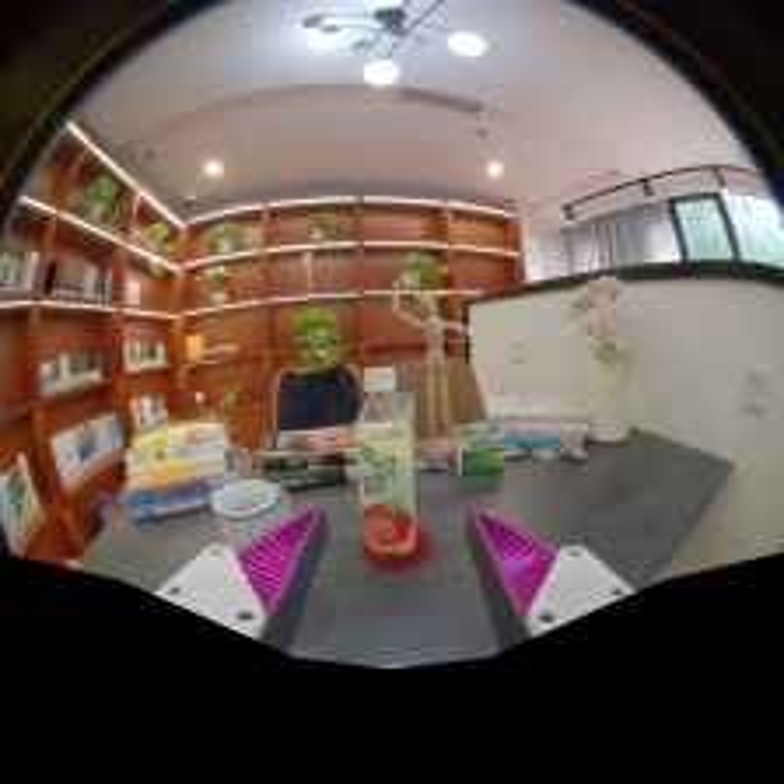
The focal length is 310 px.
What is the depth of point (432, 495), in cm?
46.0
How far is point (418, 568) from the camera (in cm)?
29.2
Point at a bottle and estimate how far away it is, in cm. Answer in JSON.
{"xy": [386, 512], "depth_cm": 29.9}
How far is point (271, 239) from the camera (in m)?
2.266
